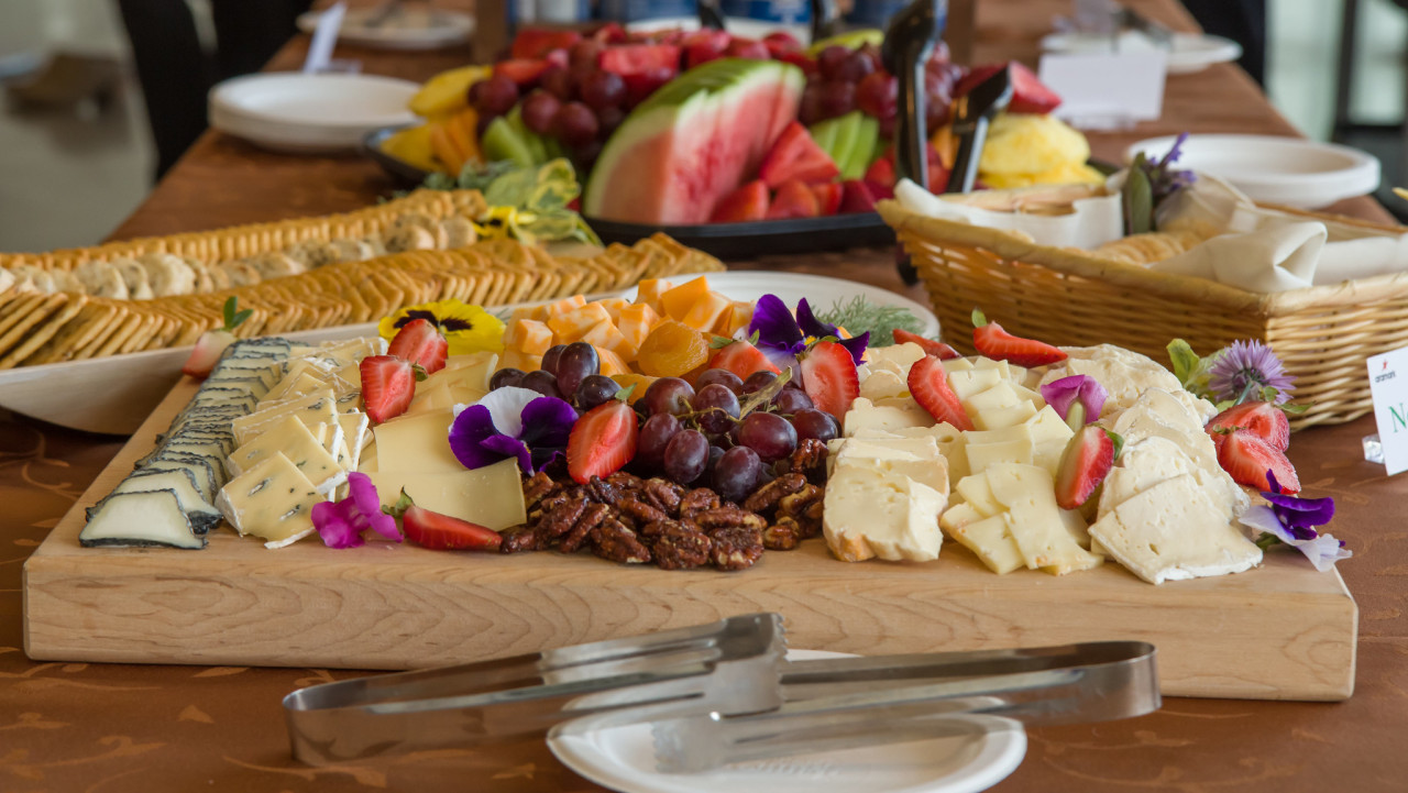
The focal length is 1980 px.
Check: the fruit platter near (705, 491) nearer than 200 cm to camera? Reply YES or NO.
YES

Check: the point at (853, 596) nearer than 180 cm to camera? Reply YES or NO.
YES

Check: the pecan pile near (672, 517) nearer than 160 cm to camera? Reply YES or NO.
YES

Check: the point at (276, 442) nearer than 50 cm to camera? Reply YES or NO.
NO

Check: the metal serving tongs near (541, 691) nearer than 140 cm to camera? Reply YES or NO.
YES

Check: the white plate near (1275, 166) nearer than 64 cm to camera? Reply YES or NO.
NO

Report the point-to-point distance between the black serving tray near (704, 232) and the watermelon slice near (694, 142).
around 10.9 cm

